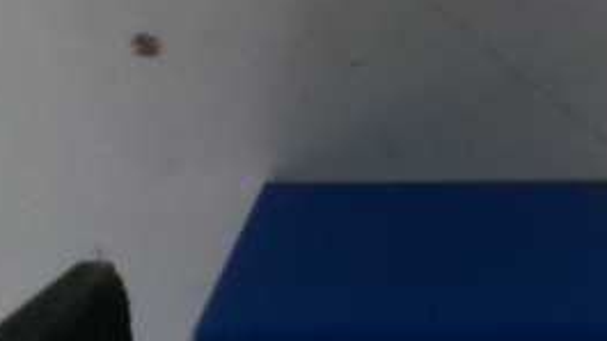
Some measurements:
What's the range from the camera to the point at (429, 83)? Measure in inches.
6.1 inches
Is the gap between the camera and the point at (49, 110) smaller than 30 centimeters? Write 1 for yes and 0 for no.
1
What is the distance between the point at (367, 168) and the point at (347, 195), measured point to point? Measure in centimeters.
0.6 centimeters
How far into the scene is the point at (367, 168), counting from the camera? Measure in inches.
6.3 inches
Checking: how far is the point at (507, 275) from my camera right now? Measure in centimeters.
12.5 centimeters
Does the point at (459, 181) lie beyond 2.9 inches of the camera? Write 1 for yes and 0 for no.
1
